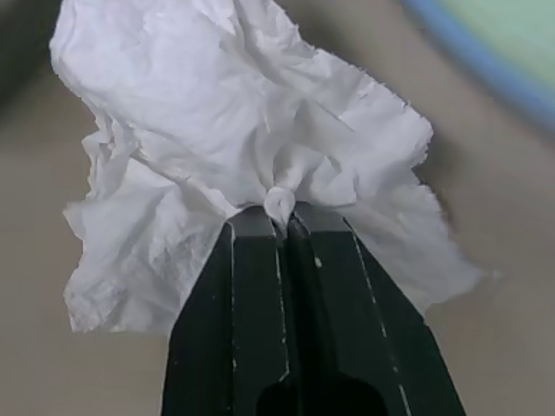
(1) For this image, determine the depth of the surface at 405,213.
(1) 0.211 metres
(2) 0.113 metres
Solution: 2
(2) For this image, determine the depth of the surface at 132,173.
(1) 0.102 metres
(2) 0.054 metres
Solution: 1
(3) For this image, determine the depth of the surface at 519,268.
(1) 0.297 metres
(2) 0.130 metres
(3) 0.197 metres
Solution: 2
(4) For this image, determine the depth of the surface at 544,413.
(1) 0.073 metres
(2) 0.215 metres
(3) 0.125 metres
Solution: 3
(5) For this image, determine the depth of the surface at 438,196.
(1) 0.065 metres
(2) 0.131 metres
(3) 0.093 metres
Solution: 2
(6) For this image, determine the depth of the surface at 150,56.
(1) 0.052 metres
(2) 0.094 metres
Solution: 2
